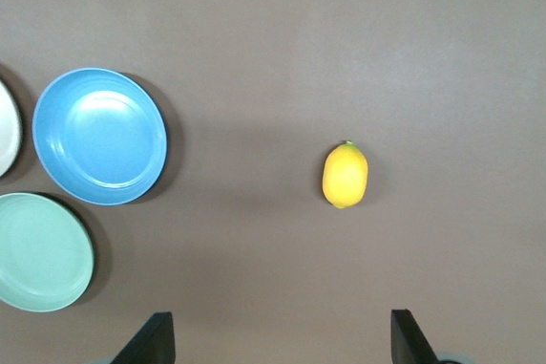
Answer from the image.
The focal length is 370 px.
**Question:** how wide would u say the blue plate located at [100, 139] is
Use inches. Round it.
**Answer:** 8 in

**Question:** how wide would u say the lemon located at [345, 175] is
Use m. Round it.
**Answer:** 0.06 m

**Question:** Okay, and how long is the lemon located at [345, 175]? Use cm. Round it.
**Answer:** 9 cm

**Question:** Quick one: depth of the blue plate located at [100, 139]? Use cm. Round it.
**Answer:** 55 cm

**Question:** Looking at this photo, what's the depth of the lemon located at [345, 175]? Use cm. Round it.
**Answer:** 48 cm

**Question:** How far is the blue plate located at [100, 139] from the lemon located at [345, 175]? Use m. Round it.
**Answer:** 0.37 m

